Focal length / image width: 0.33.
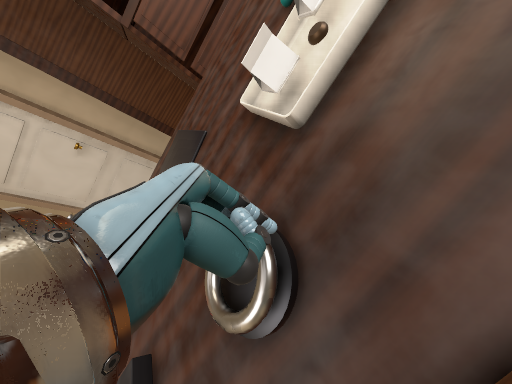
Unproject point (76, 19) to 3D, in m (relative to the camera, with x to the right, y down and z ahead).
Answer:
(-1.447, -1.391, 1.497)

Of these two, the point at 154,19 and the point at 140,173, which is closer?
the point at 154,19

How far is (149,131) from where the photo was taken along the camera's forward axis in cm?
218.9

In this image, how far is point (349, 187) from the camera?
166 mm

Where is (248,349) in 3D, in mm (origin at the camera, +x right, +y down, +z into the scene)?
(-7, 157, 186)

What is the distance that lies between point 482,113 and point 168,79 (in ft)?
7.922

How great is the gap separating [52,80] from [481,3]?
2635mm

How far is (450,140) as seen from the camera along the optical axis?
127 mm

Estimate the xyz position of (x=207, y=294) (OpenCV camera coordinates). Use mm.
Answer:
(-51, 109, 197)

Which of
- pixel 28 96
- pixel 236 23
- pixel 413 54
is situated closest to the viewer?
pixel 413 54

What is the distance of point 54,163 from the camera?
1839 millimetres

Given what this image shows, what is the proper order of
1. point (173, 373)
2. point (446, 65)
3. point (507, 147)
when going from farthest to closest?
point (173, 373) → point (446, 65) → point (507, 147)

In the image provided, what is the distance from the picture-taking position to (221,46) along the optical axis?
1.974 ft

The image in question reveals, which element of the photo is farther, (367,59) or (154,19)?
(154,19)

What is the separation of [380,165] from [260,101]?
22.9 cm

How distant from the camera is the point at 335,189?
0.572 ft

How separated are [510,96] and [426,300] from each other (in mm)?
135

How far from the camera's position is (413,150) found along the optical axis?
140 millimetres

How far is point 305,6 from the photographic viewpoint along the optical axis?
237 mm

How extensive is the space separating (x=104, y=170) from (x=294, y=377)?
2.617 m

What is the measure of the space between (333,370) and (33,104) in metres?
2.639

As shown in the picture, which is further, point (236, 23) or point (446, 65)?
point (236, 23)

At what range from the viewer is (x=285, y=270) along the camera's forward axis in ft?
0.546
